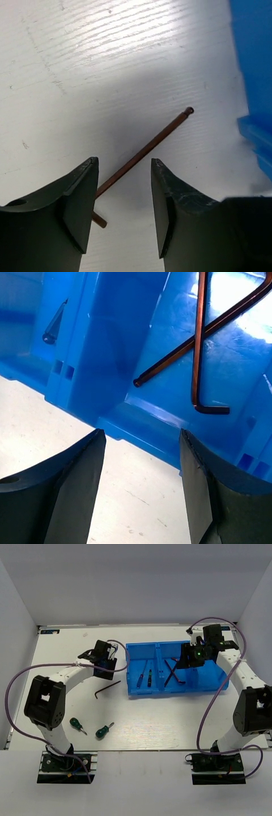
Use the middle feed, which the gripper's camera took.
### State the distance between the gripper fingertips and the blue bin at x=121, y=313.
Close to 113mm.

